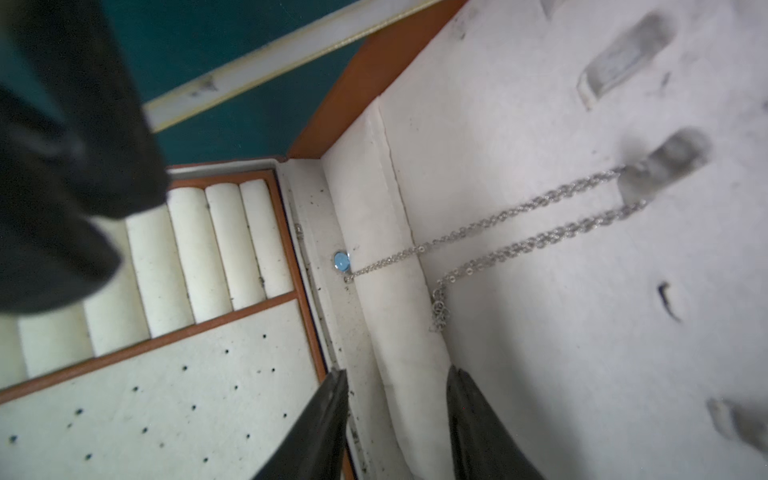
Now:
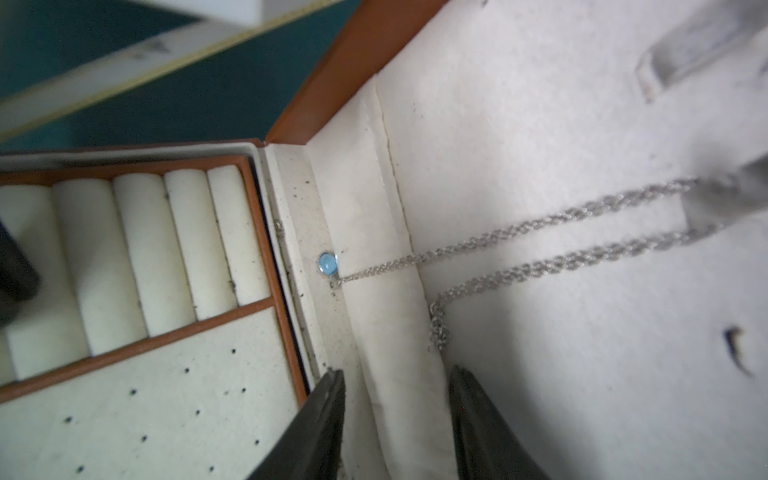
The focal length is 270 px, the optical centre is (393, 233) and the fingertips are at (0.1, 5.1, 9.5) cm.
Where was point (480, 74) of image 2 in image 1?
[462, 93]
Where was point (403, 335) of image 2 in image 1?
[408, 319]
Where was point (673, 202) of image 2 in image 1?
[611, 186]
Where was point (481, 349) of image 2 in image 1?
[474, 326]
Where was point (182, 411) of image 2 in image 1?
[223, 385]
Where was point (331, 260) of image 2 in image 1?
[344, 257]
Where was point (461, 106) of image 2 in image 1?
[448, 120]
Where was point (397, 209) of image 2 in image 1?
[399, 208]
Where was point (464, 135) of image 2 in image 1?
[452, 142]
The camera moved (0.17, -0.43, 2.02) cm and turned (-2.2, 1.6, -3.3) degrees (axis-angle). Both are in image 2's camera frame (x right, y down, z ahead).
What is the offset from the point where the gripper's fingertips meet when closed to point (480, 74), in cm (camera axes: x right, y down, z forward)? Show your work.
Match in image 1: (462, 93)
Lens distortion: small, but non-square pixels can throw off triangulation
Depth by eye ≈ 7.6 cm
Right of the camera ≈ 2.4 cm
Down from the camera ≈ -4.2 cm
Offset = (right, down, depth) − fingertips = (2.4, -4.2, 7.6) − (0.1, 5.1, 9.5) = (2.3, -9.3, -1.9) cm
If I closed now, would that point be between the fingertips? no
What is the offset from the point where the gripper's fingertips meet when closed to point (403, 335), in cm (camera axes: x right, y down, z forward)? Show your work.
Match in image 1: (408, 319)
Lens distortion: small
Corrected for the turn = (408, 319) rotated by (2.2, -1.6, 3.3) degrees = (396, 308)
Disparity in y = 308 − 335 = -27 px
Pixels from centre = 308 − 233 = 75 px
Depth = (focal length × move down − pixels from centre × move ahead) ÷ disparity = (270 × (-0.43) − 75 × 2.02) ÷ (-27) = (-116.1 − 151.5) ÷ (-27) = -267.6 ÷ (-27) = 9.9 cm
Right of the camera ≈ 0.4 cm
Down from the camera ≈ 3.5 cm
Offset = (right, down, depth) − fingertips = (0.4, 3.5, 9.9) − (0.1, 5.1, 9.5) = (0.3, -1.6, 0.4) cm
If I closed now, would that point be between the fingertips? maybe
